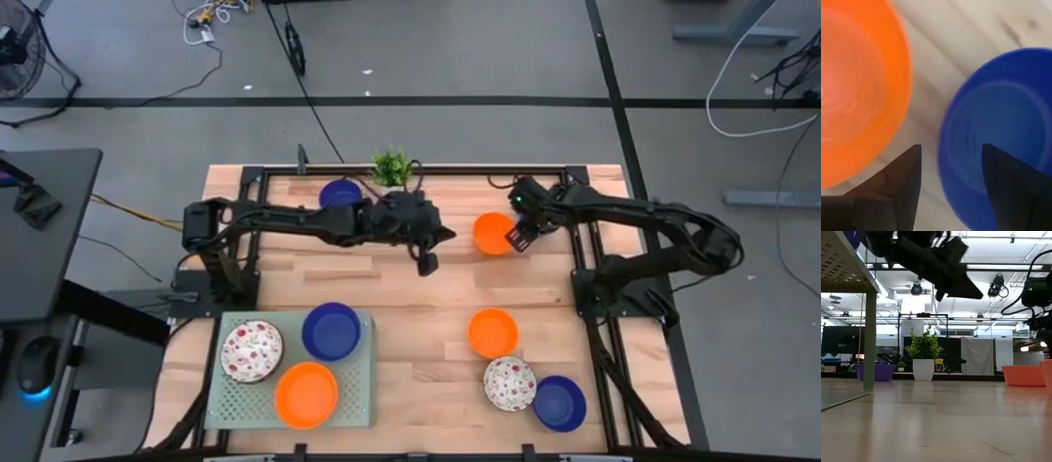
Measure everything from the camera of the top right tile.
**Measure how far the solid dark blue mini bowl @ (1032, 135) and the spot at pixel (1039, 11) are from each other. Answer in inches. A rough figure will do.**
4 in

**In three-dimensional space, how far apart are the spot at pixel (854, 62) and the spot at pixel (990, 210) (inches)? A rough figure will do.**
6 in

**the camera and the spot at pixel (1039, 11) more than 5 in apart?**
yes

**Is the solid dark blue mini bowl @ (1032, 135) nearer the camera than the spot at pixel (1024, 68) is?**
no

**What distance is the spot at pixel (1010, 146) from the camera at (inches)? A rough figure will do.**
7 in

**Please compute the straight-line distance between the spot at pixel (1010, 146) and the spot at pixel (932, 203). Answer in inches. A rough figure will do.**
3 in

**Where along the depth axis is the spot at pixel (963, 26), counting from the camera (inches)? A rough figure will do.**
7 in

